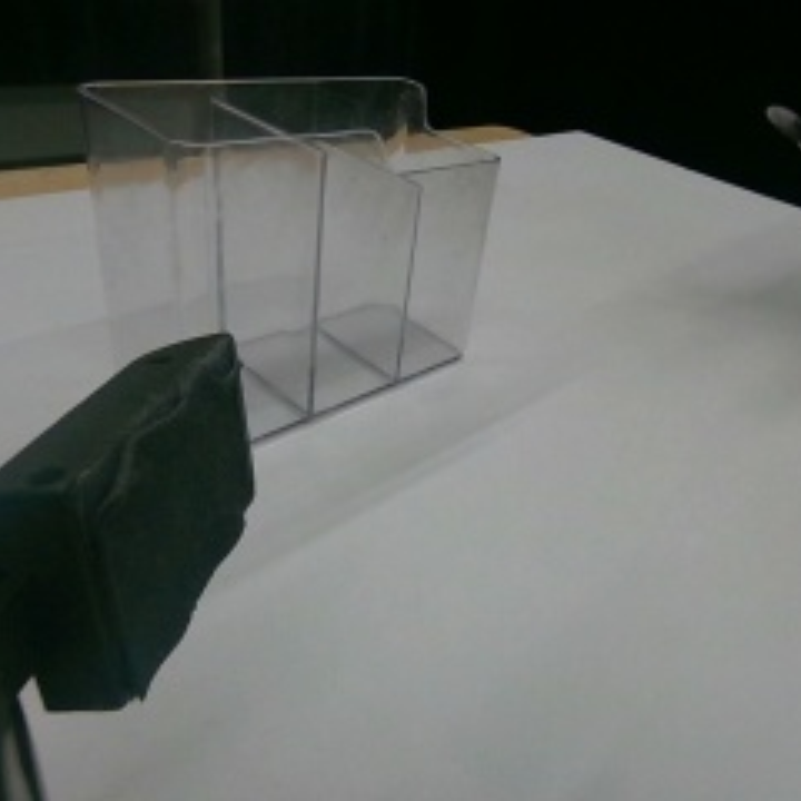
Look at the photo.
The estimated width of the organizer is 0.131m.
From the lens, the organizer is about 0.210m away.
